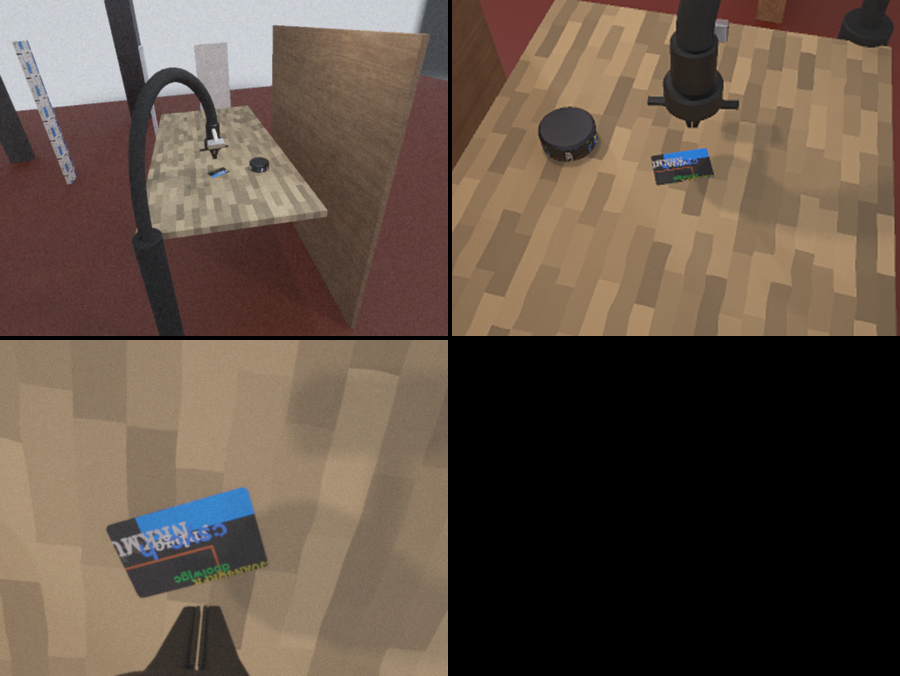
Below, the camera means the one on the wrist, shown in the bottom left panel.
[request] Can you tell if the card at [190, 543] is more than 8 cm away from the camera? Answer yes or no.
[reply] Yes
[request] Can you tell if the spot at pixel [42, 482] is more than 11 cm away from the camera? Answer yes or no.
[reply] Yes
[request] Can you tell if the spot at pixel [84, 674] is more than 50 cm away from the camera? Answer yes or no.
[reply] No
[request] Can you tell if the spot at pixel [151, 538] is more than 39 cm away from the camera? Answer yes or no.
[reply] No
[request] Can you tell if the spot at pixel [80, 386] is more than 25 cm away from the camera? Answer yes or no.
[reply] No
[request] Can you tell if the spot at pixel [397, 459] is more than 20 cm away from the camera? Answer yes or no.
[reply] No
